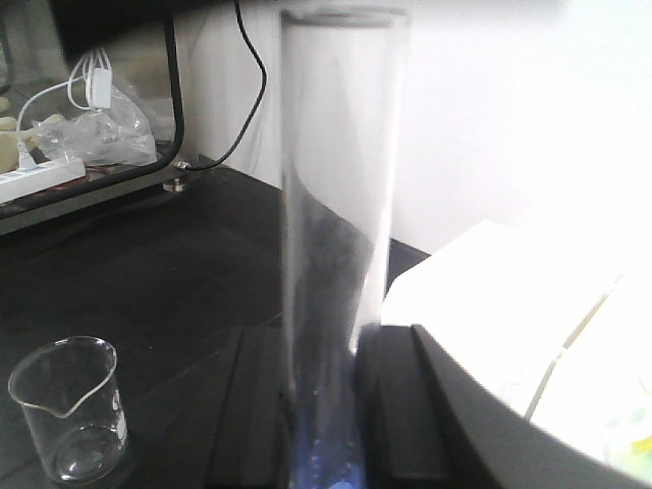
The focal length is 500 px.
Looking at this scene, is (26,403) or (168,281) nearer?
(26,403)

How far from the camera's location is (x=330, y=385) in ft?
0.315

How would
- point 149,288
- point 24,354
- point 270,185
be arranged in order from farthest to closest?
point 270,185 → point 149,288 → point 24,354

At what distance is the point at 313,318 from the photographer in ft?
0.308

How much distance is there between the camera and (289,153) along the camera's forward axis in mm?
89

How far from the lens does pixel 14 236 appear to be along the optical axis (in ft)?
2.702

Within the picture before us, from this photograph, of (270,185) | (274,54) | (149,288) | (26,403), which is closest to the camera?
(26,403)

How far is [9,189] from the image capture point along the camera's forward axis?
0.745m

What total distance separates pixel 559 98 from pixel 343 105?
56.4cm

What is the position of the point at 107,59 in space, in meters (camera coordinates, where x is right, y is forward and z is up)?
(-0.343, 0.794, 0.266)

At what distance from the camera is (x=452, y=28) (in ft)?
2.070

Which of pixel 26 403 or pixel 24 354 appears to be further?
pixel 24 354

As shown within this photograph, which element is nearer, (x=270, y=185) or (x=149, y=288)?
(x=149, y=288)

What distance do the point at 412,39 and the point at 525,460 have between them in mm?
666

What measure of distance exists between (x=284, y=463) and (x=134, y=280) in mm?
704

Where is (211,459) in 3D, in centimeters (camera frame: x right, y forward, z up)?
(-1.6, 7.2, -3.2)

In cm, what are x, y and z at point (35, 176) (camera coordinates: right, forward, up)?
(-44.0, 76.9, 8.0)

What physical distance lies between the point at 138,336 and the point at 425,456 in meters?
0.603

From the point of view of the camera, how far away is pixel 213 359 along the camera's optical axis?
57.2 centimetres

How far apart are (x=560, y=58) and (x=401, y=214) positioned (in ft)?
0.985

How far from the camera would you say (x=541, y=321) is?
469 mm

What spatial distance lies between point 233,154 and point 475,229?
0.533 m

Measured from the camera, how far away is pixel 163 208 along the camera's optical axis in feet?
3.123
